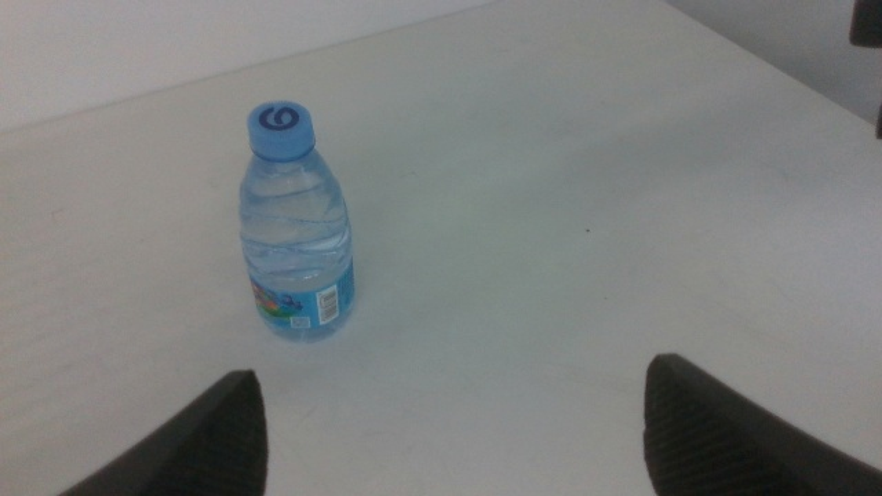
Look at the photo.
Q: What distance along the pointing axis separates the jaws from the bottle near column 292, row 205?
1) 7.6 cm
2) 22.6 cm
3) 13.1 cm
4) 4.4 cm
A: 2)
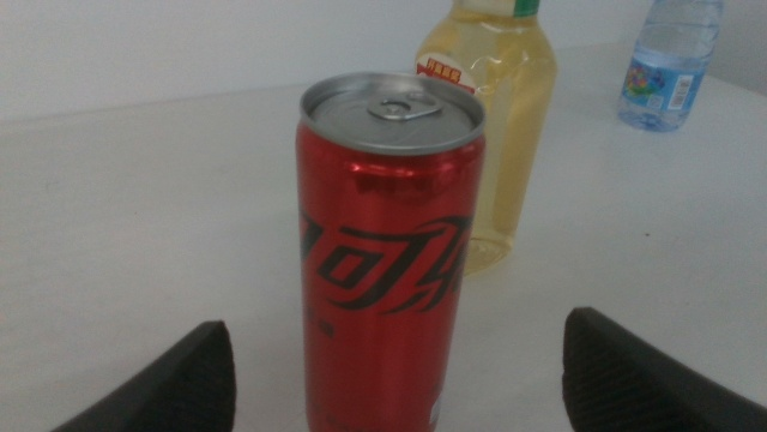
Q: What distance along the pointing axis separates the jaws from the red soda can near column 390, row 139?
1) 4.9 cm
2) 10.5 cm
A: 1)
